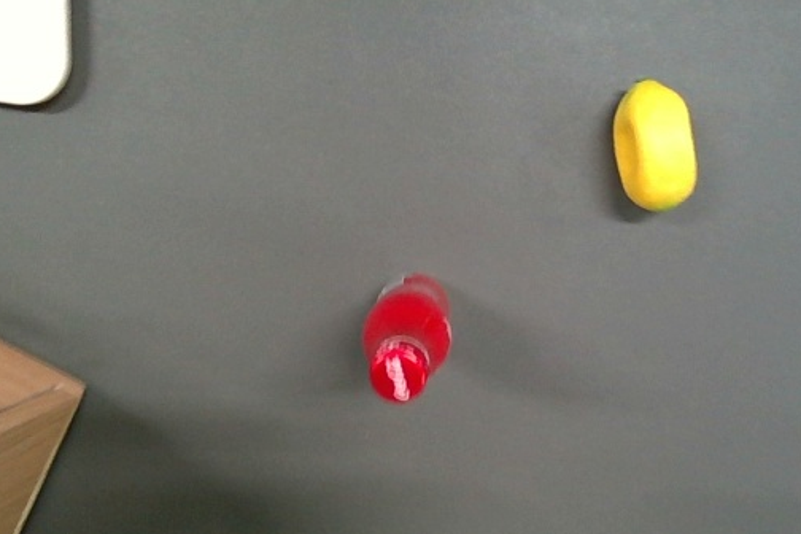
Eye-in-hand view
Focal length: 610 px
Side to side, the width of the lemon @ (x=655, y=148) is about 49 mm.
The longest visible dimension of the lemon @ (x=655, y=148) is 85 mm.
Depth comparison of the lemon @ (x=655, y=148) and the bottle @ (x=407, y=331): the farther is the lemon.
